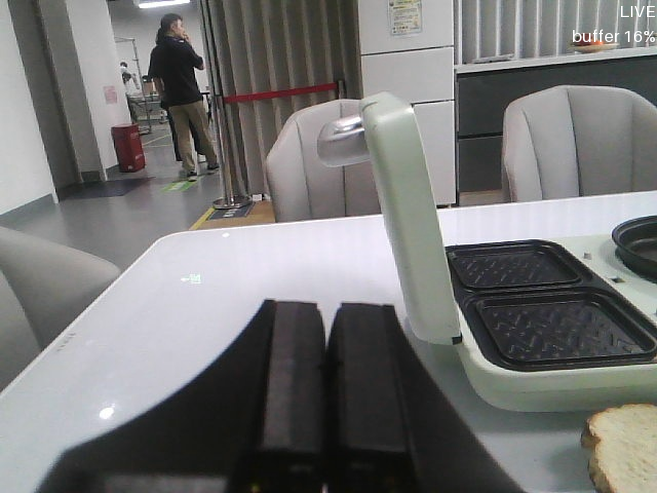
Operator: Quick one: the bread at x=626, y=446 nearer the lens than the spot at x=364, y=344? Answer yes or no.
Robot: no
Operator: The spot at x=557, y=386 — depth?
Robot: Looks like 0.35 metres.
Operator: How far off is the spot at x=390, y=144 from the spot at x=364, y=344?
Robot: Roughly 0.23 metres in a straight line.
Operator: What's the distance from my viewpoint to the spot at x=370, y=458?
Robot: About 0.07 metres.
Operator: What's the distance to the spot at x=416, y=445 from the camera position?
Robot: It's roughly 0.07 metres from the lens.
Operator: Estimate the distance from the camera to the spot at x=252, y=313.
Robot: I'd say 0.61 metres.
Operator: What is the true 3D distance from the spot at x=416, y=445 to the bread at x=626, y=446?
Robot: roughly 0.31 metres
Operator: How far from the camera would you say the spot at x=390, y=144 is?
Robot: Roughly 0.31 metres.
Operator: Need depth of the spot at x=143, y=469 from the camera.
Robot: 0.06 metres, roughly.
